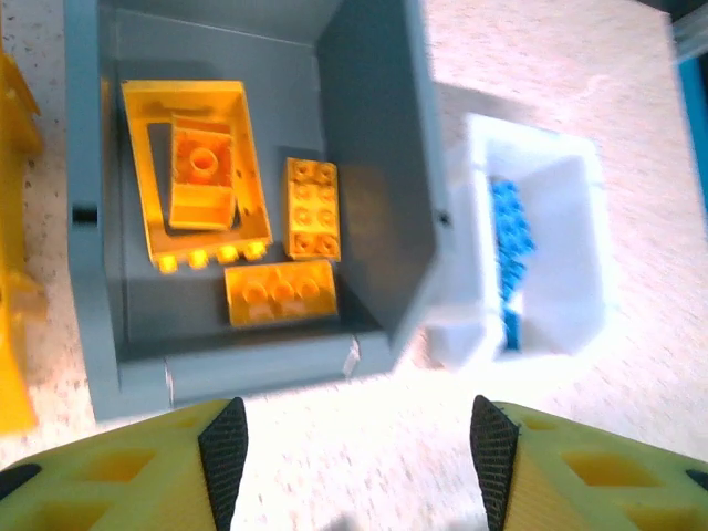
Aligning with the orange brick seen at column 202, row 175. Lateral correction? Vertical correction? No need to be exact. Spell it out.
left by eight centimetres, up by one centimetre

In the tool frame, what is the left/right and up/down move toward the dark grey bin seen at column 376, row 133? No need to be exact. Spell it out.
right by one centimetre, up by three centimetres

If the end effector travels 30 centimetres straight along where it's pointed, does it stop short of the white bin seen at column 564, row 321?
no

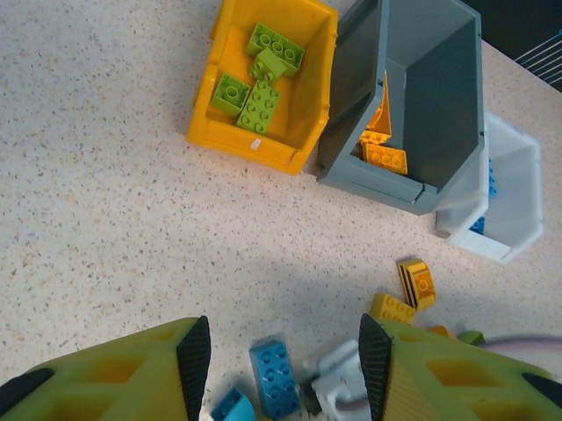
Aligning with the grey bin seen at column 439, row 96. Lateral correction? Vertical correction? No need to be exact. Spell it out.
right by twenty centimetres, up by zero centimetres

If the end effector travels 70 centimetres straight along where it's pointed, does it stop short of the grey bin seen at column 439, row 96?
no

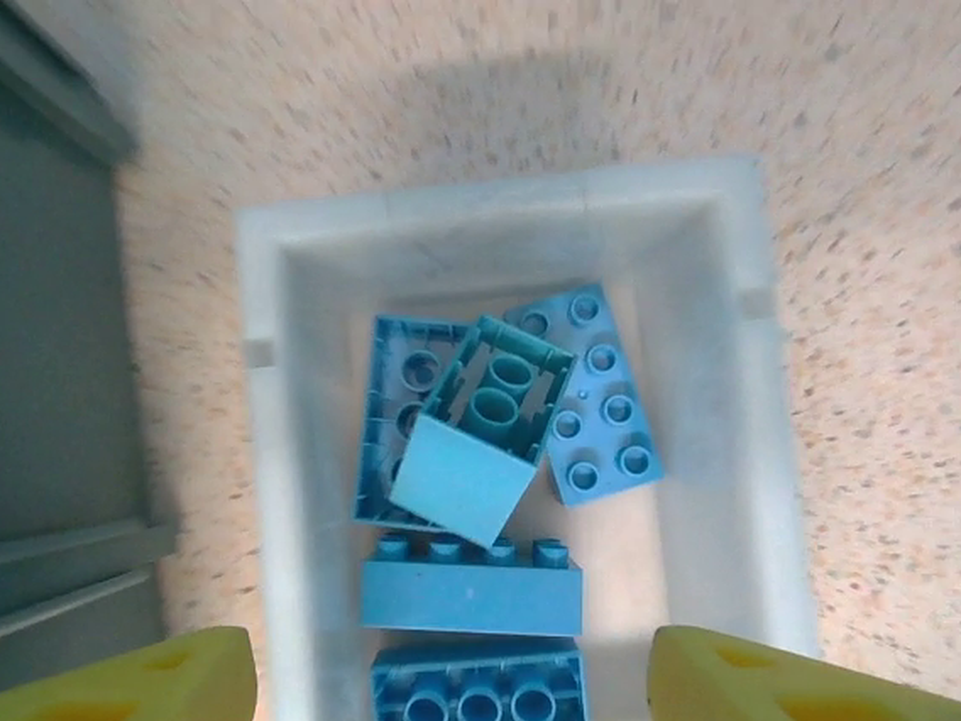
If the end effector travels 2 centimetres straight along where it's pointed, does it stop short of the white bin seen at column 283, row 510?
yes

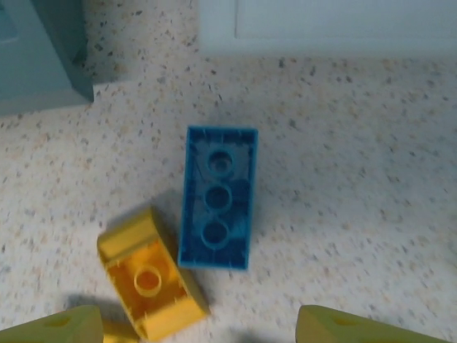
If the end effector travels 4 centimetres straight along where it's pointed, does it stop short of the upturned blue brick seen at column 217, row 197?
yes

